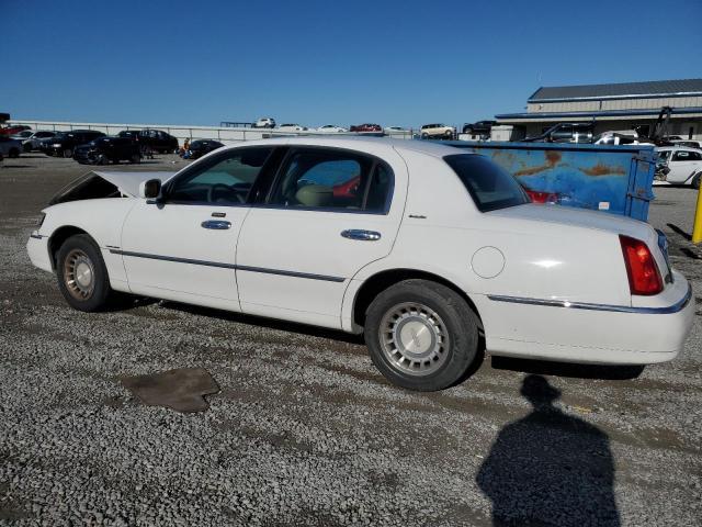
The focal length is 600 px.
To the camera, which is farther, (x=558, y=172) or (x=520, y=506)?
(x=558, y=172)

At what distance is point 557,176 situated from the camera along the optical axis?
875 cm

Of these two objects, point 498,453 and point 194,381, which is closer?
point 498,453

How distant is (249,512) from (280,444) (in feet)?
2.03

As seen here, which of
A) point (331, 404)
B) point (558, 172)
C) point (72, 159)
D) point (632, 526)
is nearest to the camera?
point (632, 526)

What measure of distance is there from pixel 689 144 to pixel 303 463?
31099mm

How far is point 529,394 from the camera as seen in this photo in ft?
13.0

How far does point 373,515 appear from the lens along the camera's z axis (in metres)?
2.65

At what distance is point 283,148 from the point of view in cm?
454

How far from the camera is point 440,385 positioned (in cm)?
388

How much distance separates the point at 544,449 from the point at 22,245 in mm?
8598

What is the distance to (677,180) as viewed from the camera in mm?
23719

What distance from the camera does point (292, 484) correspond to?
2.87 meters

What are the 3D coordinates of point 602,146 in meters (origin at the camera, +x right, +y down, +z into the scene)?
(3.39, -1.57, 8.09)

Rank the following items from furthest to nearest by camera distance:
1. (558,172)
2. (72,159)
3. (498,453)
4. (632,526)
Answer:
(72,159)
(558,172)
(498,453)
(632,526)

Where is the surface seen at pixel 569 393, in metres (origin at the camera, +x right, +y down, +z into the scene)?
(1.45, 0.86, 3.99)

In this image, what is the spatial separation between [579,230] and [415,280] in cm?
105

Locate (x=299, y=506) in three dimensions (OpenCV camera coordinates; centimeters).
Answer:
(-23, 109, 270)

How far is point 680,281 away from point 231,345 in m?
3.26

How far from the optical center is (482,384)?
13.5 feet

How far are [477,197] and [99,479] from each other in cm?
272

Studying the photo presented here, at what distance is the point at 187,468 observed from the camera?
2986mm

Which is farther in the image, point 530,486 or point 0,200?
point 0,200
